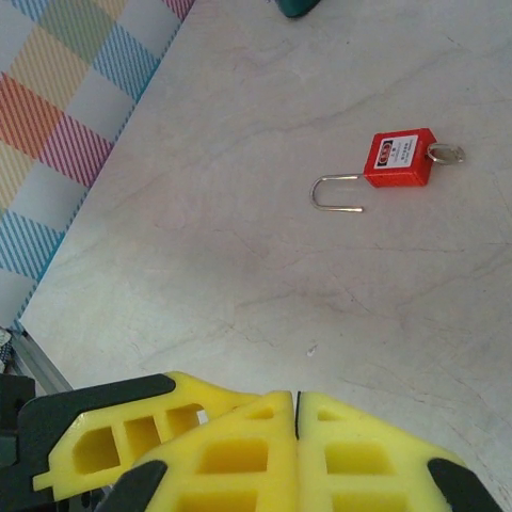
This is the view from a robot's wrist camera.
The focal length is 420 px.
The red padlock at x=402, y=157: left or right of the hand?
right
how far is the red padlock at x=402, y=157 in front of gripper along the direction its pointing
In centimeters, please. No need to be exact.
24 centimeters
